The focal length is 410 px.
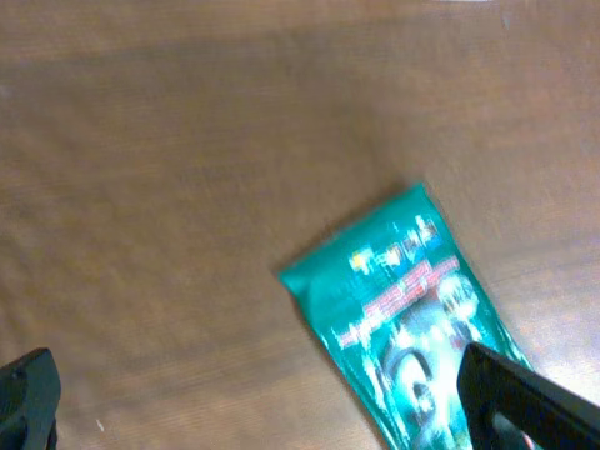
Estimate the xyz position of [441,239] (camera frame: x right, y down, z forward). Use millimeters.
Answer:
(113, 12, 337)

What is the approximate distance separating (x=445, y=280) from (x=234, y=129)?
205 millimetres

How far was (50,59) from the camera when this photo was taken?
0.948 feet

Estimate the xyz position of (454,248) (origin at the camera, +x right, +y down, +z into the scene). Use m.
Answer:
(0.124, 0.019, 0.342)

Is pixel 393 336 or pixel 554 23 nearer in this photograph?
pixel 393 336

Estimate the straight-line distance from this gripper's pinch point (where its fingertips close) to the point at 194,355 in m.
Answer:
0.221

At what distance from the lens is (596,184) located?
1.311 feet

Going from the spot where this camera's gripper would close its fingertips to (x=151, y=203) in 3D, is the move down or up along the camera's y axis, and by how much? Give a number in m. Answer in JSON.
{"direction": "up", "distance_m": 0.050}

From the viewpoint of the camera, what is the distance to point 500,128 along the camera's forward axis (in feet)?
1.246

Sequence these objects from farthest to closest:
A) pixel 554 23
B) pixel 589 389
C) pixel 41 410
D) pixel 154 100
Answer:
pixel 554 23 → pixel 589 389 → pixel 154 100 → pixel 41 410

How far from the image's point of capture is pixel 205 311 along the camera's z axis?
11.79 inches

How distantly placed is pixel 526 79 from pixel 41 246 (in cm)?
43.8

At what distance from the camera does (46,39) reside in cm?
29.1

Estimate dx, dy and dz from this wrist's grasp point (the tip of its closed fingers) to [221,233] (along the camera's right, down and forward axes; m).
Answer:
(-0.050, -0.028, 0.213)

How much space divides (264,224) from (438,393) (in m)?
0.187

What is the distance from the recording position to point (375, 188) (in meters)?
0.343

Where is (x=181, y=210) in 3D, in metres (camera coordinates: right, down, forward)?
(-0.090, -0.011, 0.302)

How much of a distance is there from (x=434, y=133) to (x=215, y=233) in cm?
20.7

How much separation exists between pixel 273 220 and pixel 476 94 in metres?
0.219

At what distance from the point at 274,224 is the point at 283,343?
0.092 m

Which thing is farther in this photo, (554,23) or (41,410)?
(554,23)

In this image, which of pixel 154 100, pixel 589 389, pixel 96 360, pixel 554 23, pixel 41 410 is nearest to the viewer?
pixel 41 410

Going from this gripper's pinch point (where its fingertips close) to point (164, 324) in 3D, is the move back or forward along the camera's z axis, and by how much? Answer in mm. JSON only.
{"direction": "forward", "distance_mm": 196}

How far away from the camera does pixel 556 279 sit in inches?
14.93

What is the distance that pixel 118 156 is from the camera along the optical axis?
0.294m

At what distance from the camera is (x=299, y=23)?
344 mm

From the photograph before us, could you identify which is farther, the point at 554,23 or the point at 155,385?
the point at 554,23
